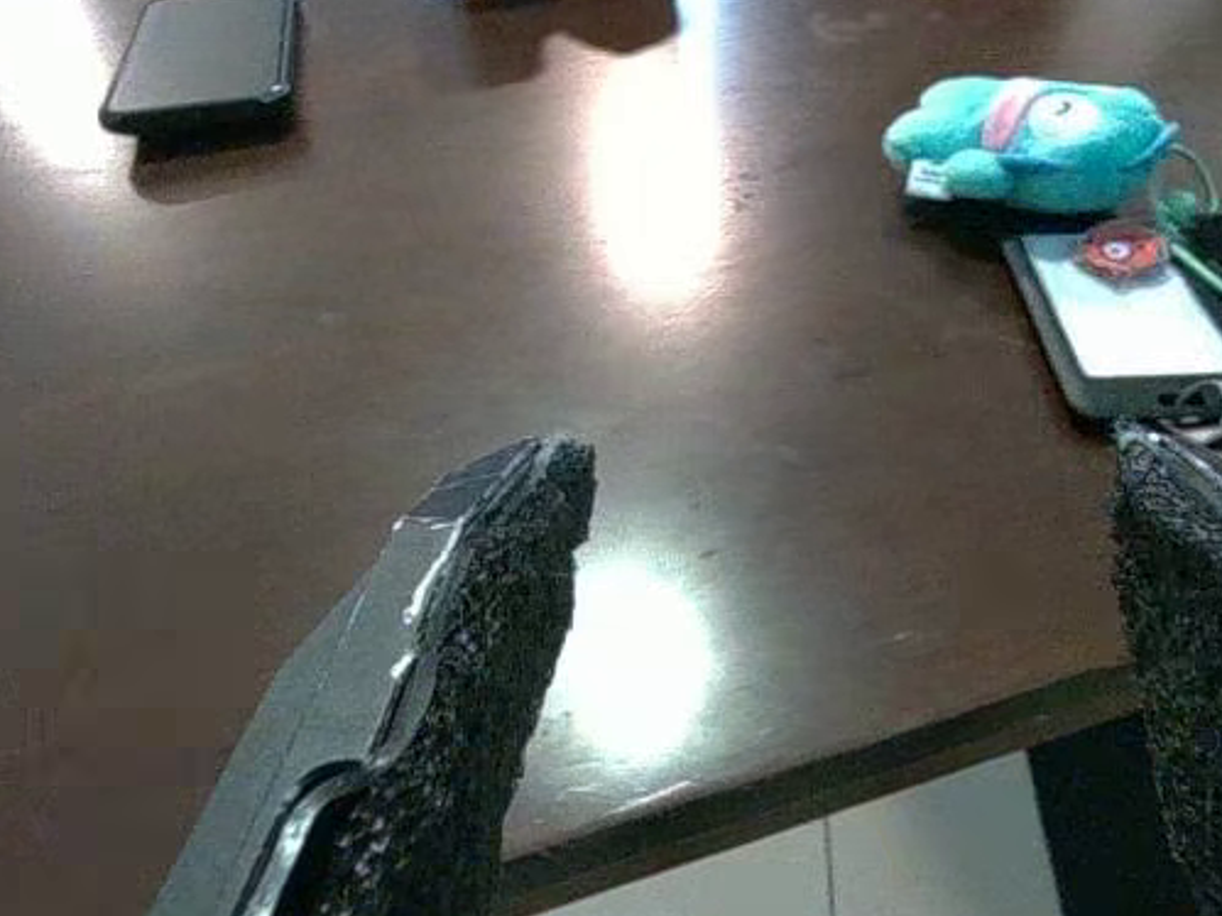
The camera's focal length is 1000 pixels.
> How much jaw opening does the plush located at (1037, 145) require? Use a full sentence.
The physical width of the plush located at (1037, 145) comes out to 4.7 centimetres.
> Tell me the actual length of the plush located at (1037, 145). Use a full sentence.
Taking its longest dimension, the plush located at (1037, 145) measures about 9.7 centimetres.
